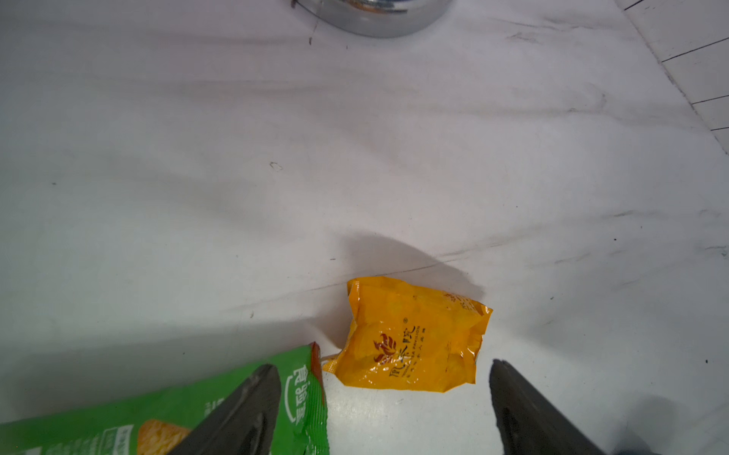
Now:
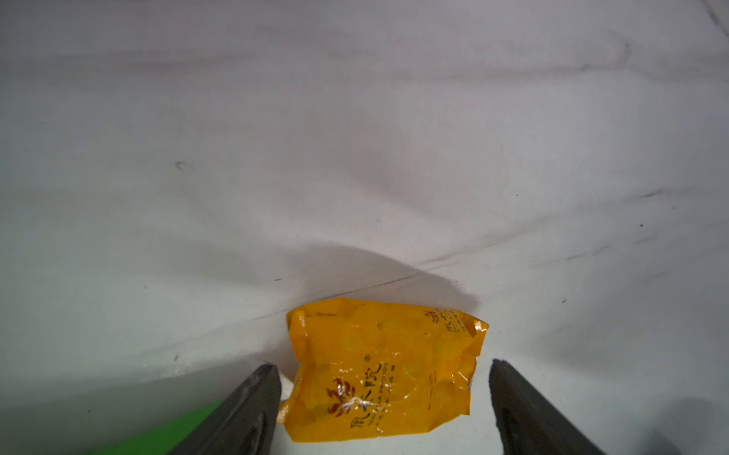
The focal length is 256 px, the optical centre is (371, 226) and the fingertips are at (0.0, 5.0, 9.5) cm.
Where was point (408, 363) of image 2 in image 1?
[435, 328]
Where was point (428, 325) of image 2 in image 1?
[449, 302]
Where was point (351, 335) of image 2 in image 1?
[395, 301]
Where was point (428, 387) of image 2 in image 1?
[446, 352]
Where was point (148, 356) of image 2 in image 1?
[231, 312]
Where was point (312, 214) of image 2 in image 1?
[362, 209]
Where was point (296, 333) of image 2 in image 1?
[352, 297]
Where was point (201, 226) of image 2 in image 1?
[282, 212]
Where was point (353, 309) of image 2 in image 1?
[393, 284]
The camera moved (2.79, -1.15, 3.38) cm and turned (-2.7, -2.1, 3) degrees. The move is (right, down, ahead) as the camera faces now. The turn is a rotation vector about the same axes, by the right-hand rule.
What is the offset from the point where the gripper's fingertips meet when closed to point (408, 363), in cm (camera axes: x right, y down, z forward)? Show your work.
In image 1: (435, 328)
Lens distortion: small
With the camera's turn undone = (435, 328) rotated by (2.7, 2.1, -3) degrees = (449, 312)
Parallax in y = 312 - 363 = -51 px
Pixels from centre = 312 - 226 = 86 px
Depth = (focal length * move down - pixels from centre * move ahead) / parallax = (256 * (-1.15) - 86 * 3.38) / (-51) = (-294.4 - 290.68) / (-51) = -585.08 / (-51) = 11.5 cm
Right of the camera: about 1.7 cm
Down from the camera: about 5.8 cm
Offset = (right, down, depth) - fingertips = (1.7, 5.8, 11.5) - (0.0, 5.0, 9.5) = (1.7, 0.8, 2.0) cm
Between the fingers? maybe
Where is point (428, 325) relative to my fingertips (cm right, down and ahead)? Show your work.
In image 1: (449, 302)
Lens distortion: small
With the camera's turn undone = (449, 302) rotated by (2.7, 2.1, -3) degrees = (462, 285)
Parallax in y = 285 - 325 = -40 px
Pixels from centre = 285 - 226 = 59 px
Depth = (focal length * move down - pixels from centre * move ahead) / parallax = (256 * (-1.15) - 59 * 3.38) / (-40) = (-294.4 - 199.42) / (-40) = -493.82 / (-40) = 12.3 cm
Right of the camera: about 2.7 cm
Down from the camera: about 4.5 cm
Offset = (right, down, depth) - fingertips = (2.7, 4.5, 12.3) - (0.0, 5.0, 9.5) = (2.7, -0.5, 2.8) cm
Between the fingers? no
